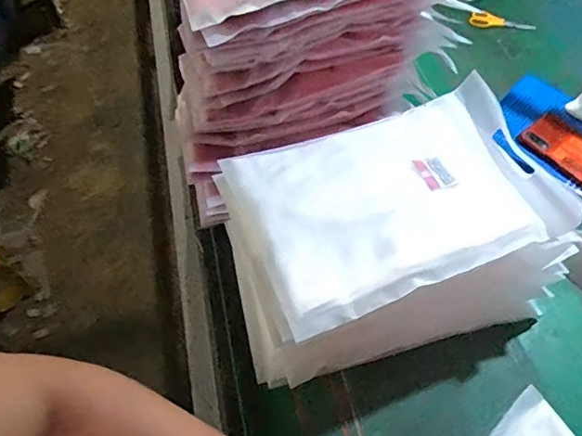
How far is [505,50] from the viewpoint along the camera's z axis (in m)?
1.03

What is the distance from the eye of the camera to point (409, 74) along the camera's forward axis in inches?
26.74

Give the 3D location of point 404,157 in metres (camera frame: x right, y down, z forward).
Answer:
(0.129, -0.069, 0.588)

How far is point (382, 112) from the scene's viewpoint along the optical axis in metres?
0.72

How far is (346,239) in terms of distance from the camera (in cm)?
53.3

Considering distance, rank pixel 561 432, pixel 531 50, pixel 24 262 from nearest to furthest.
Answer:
pixel 561 432
pixel 531 50
pixel 24 262

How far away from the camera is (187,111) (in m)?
0.73

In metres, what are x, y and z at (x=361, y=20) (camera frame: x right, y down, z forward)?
(0.086, -0.240, 0.630)

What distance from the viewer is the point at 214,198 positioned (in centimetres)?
70.8

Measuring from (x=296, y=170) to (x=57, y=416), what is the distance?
1.092 feet

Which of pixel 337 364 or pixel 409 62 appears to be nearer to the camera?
pixel 337 364

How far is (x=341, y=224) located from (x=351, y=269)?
0.170 ft

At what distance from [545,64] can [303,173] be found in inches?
28.39

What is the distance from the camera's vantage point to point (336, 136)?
2.070 ft

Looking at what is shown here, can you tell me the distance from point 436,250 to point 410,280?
4.4cm

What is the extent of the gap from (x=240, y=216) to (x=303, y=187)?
0.256 feet

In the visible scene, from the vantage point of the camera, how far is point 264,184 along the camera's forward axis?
1.904 feet

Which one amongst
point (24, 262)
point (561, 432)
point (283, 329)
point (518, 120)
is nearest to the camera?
point (283, 329)

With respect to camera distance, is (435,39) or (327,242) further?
(435,39)

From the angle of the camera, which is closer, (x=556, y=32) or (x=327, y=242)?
(x=327, y=242)

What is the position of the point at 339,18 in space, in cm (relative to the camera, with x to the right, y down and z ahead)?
(5.7, -23.6, 61.1)

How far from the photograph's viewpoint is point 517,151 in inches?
23.85

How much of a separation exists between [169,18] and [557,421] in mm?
974
